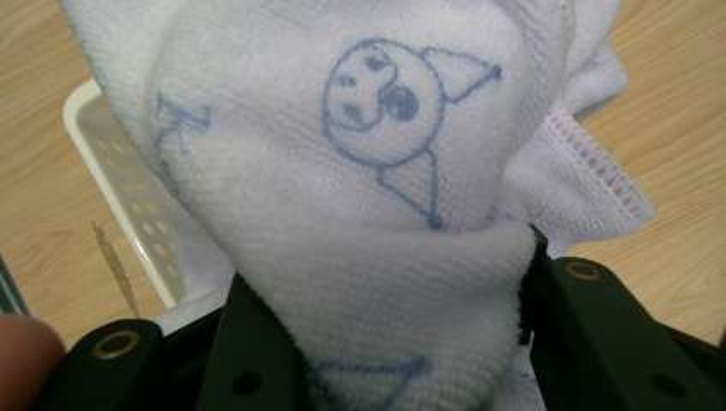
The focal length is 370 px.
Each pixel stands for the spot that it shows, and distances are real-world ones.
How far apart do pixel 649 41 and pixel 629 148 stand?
9.1cm

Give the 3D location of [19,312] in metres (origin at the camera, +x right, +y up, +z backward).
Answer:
(-0.266, -0.083, -0.286)

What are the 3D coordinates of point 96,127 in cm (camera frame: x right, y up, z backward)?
(-16.4, 4.8, -22.6)

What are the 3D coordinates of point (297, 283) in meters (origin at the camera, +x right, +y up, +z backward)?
(-0.011, -0.013, -0.060)

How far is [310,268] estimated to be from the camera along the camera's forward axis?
0.060 m

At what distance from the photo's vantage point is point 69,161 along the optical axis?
0.291 meters

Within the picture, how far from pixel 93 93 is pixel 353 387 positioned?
237 mm

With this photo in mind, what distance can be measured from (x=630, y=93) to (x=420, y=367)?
1.125 feet

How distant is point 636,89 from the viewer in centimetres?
30.5

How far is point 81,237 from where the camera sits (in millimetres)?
289

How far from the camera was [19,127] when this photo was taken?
0.291 meters

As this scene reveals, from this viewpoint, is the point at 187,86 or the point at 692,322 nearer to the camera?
the point at 187,86

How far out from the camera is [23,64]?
293 millimetres

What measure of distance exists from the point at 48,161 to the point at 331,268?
0.338m

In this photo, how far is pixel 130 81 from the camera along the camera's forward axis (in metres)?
0.070

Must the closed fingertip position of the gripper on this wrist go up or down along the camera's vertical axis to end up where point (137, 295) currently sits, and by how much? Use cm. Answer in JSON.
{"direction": "down", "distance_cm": 6.3}

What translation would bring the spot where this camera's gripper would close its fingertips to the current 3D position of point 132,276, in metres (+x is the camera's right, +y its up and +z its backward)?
(-0.190, -0.048, -0.176)

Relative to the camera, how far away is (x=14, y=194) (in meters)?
0.289

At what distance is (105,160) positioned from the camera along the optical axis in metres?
0.221

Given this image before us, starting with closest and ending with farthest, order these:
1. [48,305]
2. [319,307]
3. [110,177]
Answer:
1. [319,307]
2. [110,177]
3. [48,305]

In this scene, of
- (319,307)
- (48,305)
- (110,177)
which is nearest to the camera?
(319,307)

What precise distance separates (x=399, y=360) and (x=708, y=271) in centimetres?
36.4

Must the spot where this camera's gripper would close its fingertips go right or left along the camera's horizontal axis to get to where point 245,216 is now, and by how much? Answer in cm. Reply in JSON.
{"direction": "left", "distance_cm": 2.9}

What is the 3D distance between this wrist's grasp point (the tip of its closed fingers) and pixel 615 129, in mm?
283

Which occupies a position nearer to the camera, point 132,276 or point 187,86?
point 187,86

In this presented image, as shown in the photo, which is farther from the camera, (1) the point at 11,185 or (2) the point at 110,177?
(1) the point at 11,185

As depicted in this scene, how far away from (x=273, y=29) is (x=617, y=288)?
0.078 meters
